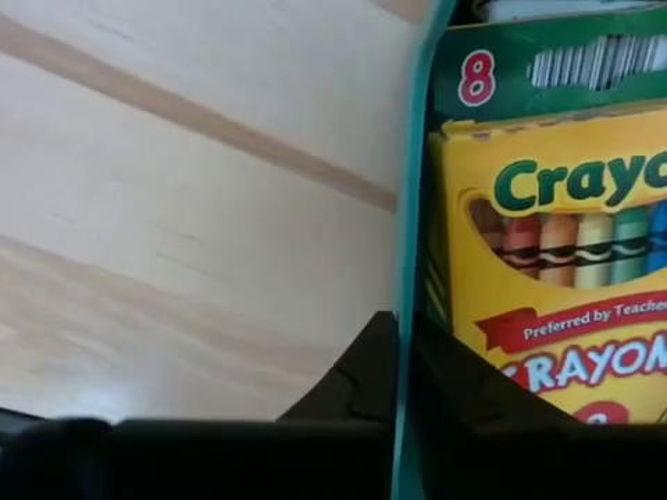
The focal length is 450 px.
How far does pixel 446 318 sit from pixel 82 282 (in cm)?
9.8

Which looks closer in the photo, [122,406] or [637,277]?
[637,277]

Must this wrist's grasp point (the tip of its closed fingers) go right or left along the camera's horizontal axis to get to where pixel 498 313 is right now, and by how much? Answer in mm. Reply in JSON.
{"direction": "right", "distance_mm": 23}

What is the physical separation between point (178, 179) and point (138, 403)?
0.240 feet

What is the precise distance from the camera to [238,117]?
0.374ft

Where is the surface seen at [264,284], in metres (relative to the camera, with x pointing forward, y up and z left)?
(0.131, -0.010, 0.020)

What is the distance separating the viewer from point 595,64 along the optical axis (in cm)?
9.8

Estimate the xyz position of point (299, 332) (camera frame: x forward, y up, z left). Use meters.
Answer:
(0.138, -0.025, 0.010)

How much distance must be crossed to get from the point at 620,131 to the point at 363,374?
0.250 ft

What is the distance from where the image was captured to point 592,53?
0.319 ft

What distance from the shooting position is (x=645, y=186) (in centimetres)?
9.7

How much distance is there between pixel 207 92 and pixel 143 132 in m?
0.02

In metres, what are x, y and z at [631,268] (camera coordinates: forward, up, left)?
(0.102, -0.004, -0.070)

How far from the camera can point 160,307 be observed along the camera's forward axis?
131mm

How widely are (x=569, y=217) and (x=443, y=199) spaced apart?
2.9 centimetres

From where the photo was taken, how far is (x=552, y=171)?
0.315 feet

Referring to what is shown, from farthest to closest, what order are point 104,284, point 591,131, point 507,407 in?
point 104,284, point 591,131, point 507,407

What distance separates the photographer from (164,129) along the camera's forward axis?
4.48 inches

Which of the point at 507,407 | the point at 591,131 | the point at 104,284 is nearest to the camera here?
the point at 507,407

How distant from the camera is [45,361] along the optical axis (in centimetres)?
13.5

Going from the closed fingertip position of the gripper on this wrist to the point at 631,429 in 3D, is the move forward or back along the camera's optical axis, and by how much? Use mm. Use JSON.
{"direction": "back", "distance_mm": 74}

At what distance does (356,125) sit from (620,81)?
62 millimetres

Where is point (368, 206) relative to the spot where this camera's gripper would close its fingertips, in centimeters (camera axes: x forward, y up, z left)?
(1.6, 3.1, 0.6)

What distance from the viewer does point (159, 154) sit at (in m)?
0.12

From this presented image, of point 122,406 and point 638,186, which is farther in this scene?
point 122,406

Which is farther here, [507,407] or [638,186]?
[638,186]

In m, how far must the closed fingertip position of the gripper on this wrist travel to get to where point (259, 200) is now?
0.05
